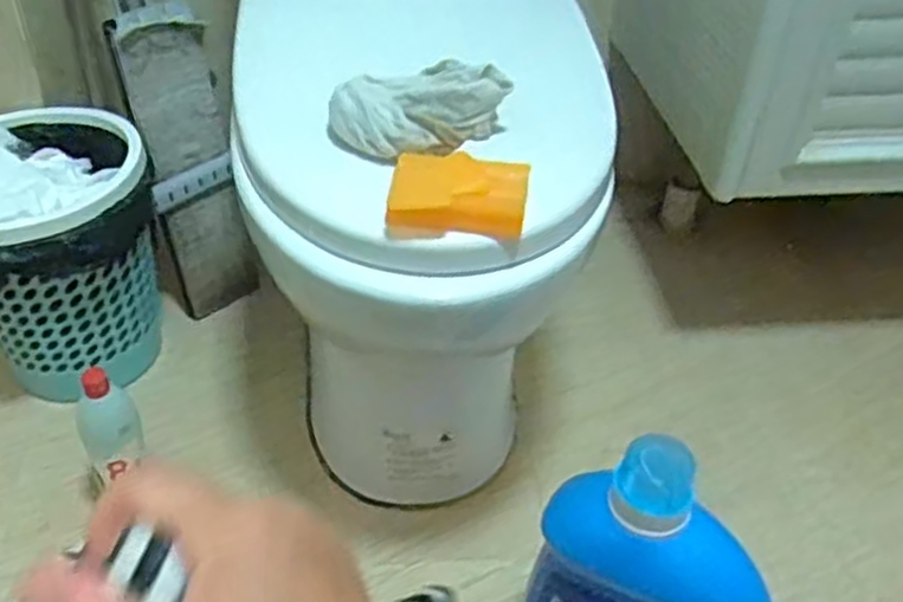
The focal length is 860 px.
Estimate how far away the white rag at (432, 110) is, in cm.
70.7
